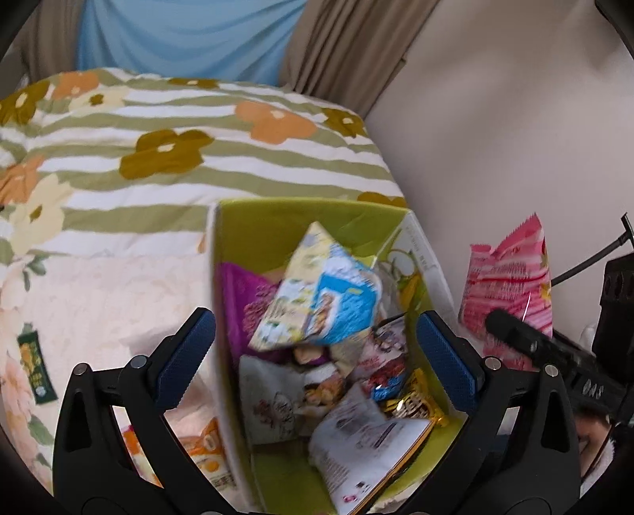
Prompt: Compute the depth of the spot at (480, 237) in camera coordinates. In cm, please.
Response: 77.2 cm.

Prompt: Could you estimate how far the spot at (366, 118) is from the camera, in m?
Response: 1.346 m.

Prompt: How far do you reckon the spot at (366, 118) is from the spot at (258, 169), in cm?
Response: 97.1 cm.

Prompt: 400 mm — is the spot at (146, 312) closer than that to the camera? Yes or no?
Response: Yes.

